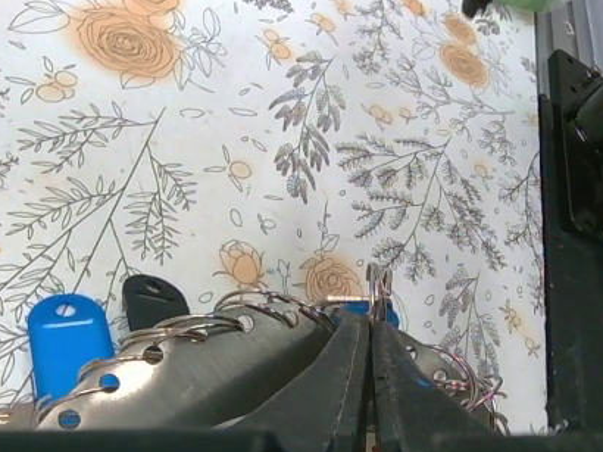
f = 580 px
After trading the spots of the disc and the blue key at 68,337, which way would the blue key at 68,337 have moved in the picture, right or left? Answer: right
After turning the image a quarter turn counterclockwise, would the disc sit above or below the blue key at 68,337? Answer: above
